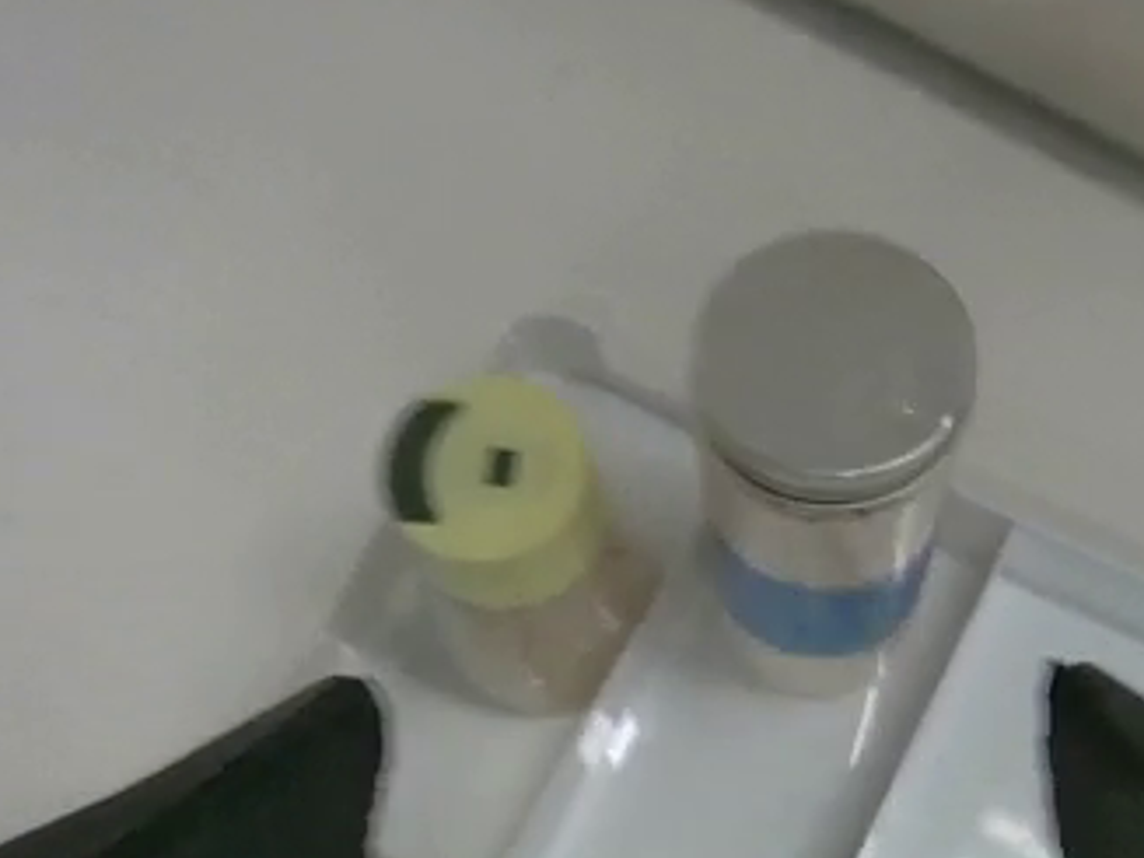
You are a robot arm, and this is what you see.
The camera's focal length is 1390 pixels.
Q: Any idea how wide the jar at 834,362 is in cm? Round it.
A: 5 cm
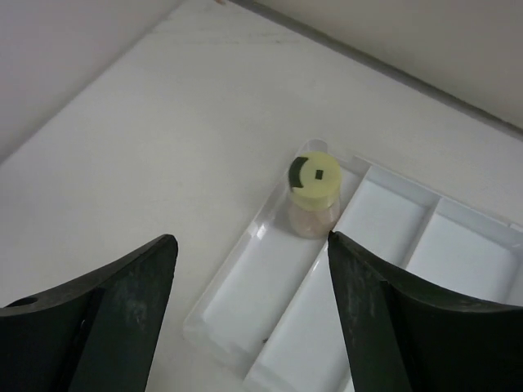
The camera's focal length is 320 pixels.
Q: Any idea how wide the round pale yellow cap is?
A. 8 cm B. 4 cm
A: B. 4 cm
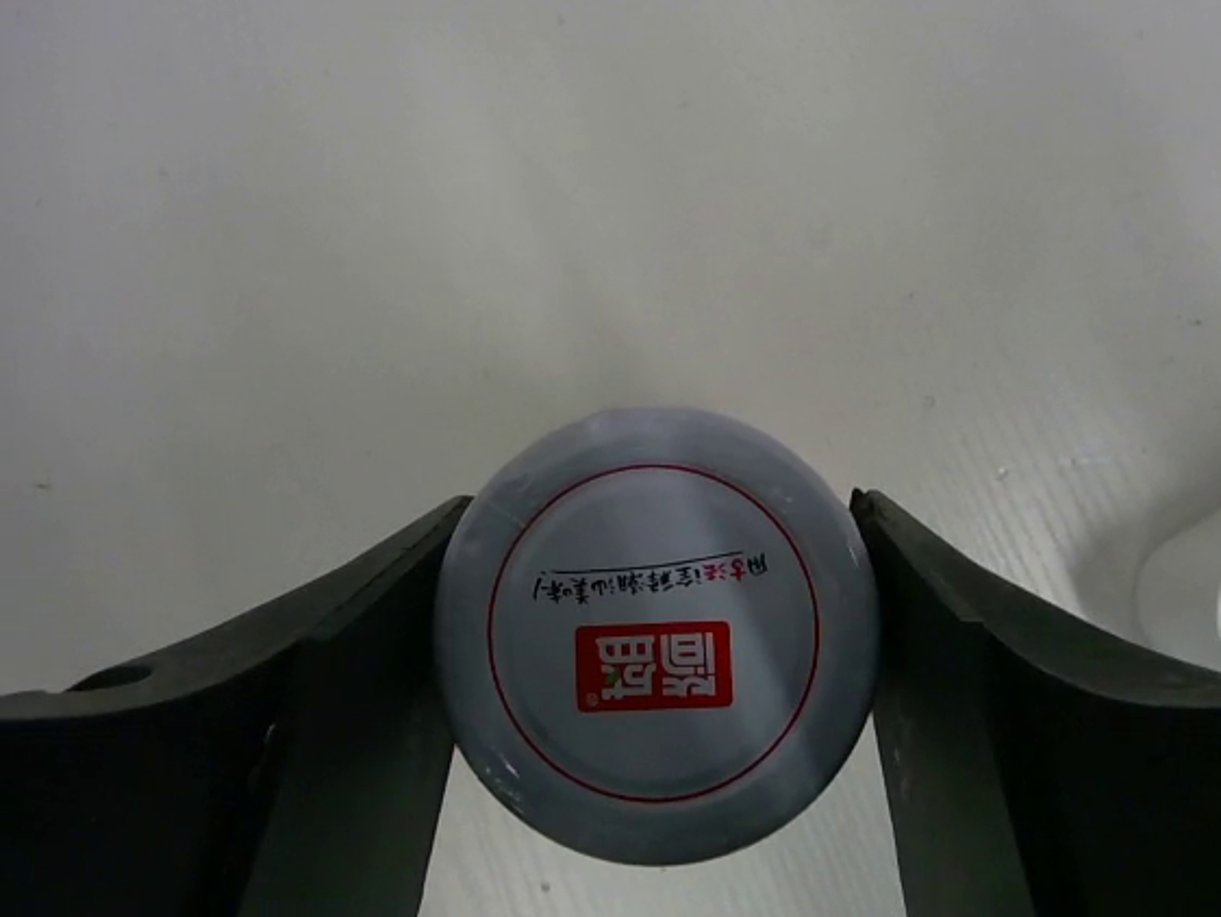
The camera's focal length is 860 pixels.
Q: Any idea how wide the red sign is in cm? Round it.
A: 1 cm
